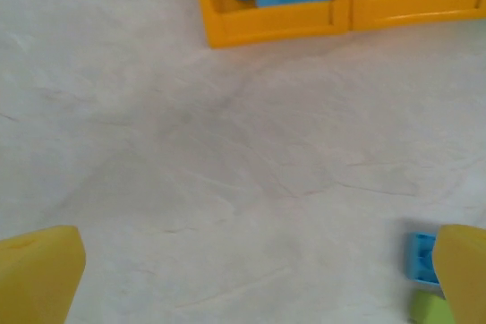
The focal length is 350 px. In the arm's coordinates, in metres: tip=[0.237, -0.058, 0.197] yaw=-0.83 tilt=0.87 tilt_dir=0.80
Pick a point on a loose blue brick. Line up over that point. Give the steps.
Loose blue brick: pixel (421, 257)
Where the gripper would land: (272, 257)
Gap right in the picture ~ 0.101 m
Gap up in the picture ~ -0.001 m
Picture right, in the arm's axes = (cos(yaw), sin(yaw)) = (cos(-0.83), sin(-0.83)) = (0.675, -0.738)
Picture up, in the arm's axes = (-sin(yaw), cos(yaw)) = (0.738, 0.675)
Move = gap right * picture right + gap up * picture up = 0.101 * (0.675, -0.738) + (-0.001) * (0.738, 0.675) = (0.067, -0.075) m
Goal = tip + move = (0.237, -0.058) + (0.067, -0.075) = (0.304, -0.133) m
Distance to move = sqrt(0.067**2 + (-0.075)**2) = 0.101 m
Lined up already (within 0.02 m)? 0.101 >= 0.02, so no
